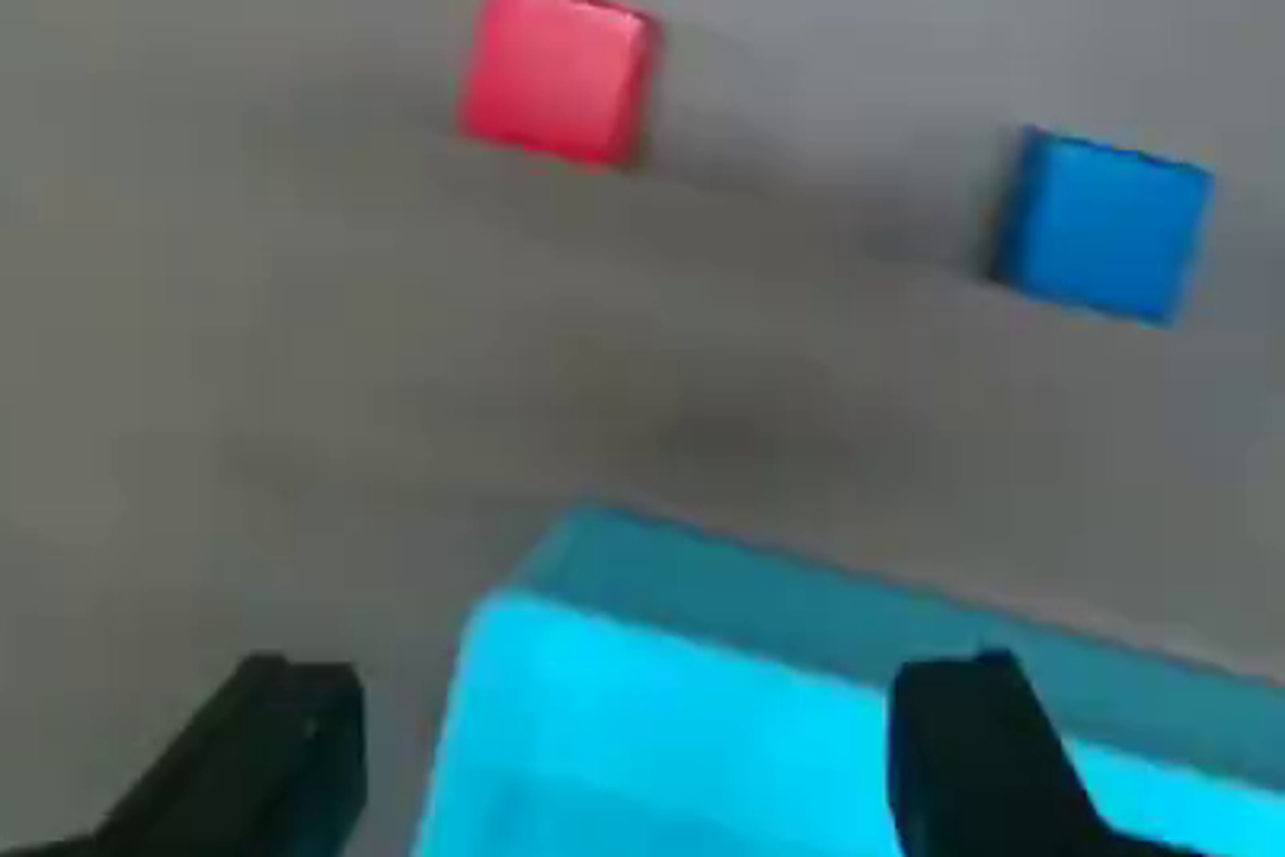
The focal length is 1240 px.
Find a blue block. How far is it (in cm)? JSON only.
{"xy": [1098, 215], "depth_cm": 37.5}
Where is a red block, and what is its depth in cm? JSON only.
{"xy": [557, 71], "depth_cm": 37.6}
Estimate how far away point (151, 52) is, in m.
0.43
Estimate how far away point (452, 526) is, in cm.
45.5
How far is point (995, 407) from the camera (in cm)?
43.6
